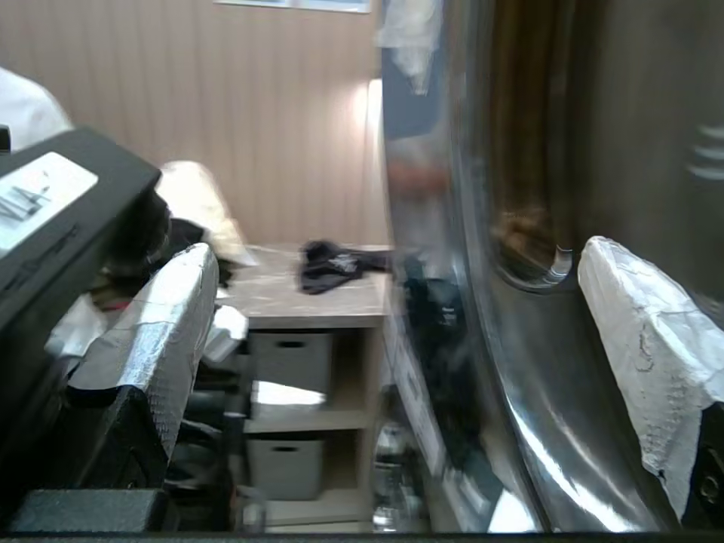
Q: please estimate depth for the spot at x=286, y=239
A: 1.67 m
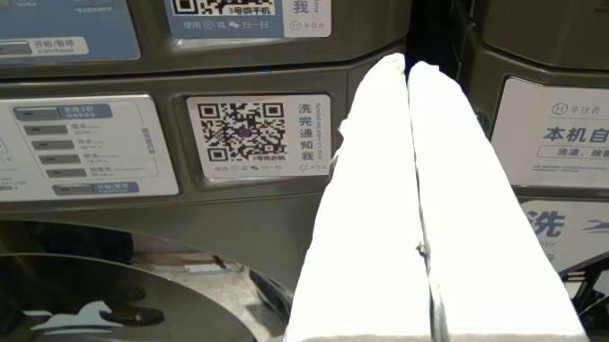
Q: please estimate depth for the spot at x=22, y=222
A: 0.53 m
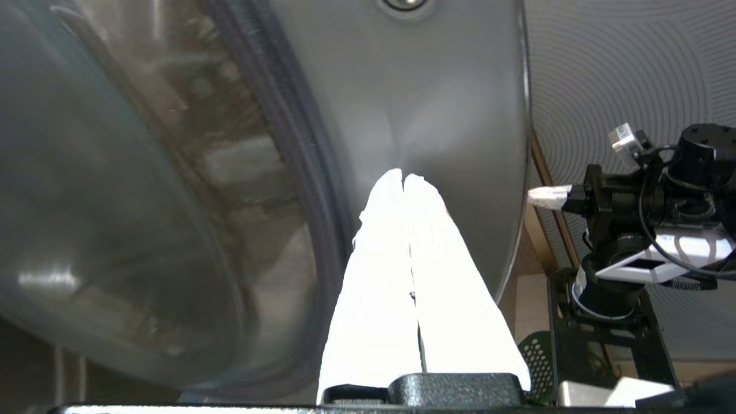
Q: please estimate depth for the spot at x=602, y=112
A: 0.74 m
